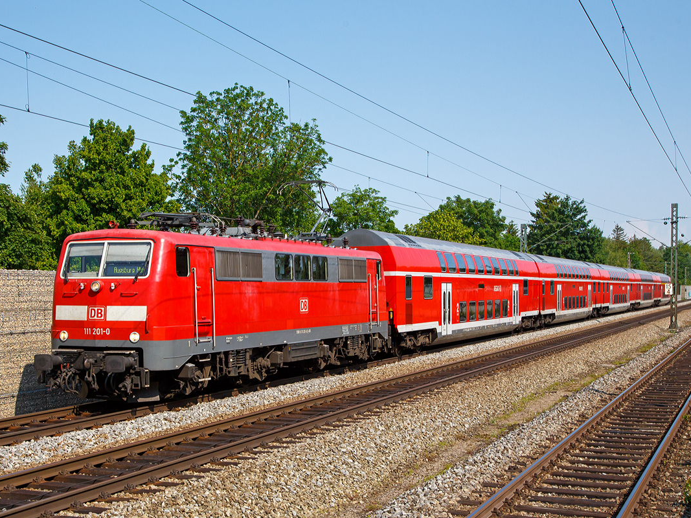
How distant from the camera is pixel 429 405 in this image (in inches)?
521

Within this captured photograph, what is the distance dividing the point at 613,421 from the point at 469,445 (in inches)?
134

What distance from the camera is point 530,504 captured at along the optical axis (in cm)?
753

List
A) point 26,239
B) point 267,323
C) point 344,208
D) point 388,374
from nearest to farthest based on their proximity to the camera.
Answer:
point 267,323 → point 388,374 → point 26,239 → point 344,208

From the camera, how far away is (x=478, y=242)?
2621 inches

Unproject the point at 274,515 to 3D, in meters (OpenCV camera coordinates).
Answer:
(-0.82, 2.98, 7.22)

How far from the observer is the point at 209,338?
12.9m

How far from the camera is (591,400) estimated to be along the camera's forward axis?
1410 cm

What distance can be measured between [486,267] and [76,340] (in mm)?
19132

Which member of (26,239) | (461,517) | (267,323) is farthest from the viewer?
(26,239)

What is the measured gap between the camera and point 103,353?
11.5m

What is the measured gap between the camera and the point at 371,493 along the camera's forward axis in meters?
8.23

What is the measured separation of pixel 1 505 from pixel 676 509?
7878 millimetres

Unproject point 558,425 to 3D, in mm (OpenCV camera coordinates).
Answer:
(4010, 3138, 11629)

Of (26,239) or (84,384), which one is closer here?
(84,384)

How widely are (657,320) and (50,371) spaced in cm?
4129

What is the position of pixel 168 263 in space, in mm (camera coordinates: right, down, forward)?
(-3412, 93, 11953)

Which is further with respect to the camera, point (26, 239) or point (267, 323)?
point (26, 239)

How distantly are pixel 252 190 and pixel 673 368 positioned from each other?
21.2m

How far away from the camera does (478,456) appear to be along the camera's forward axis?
31.1ft

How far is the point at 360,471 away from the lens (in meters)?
8.90

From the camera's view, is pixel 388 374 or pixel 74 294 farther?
pixel 388 374

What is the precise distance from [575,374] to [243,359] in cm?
1012
